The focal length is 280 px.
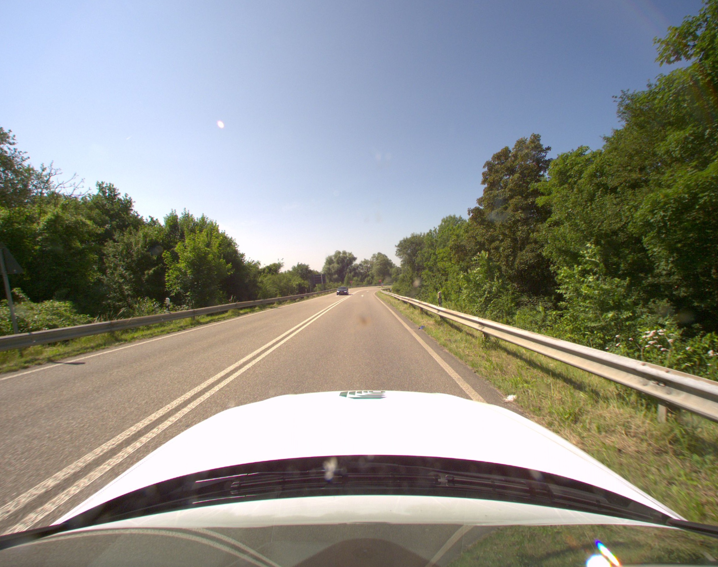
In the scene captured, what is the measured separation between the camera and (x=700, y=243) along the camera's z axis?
8455 mm

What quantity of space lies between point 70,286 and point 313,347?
1468 centimetres

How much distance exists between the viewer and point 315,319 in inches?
504

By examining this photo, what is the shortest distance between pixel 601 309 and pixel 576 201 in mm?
5340

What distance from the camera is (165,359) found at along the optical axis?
621 cm

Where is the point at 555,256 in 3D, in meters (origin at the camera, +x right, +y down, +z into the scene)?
(8.66, -1.19, 12.41)

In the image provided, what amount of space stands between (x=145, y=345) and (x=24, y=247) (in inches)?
461

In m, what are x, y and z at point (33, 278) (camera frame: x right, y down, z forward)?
(-15.67, -0.25, 13.57)

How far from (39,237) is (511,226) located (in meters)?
27.5

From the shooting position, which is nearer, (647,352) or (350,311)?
(647,352)

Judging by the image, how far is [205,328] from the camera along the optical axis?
11.1 metres

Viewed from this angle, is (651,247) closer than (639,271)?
Yes

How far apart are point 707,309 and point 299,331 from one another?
45.6 ft

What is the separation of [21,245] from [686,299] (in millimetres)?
28241

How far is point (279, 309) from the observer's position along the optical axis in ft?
62.2

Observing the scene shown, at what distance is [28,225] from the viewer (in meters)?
13.3

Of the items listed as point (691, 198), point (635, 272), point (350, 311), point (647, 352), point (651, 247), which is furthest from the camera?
point (350, 311)

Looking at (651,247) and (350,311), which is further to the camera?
(350,311)

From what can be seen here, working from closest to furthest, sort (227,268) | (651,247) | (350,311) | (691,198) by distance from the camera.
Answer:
(691,198) < (651,247) < (350,311) < (227,268)

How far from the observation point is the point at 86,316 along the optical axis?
37.6ft

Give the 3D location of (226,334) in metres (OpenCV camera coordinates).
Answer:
(-4.33, 1.66, 9.20)

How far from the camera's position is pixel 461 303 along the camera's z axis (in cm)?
1789

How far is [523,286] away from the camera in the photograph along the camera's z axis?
65.3 feet
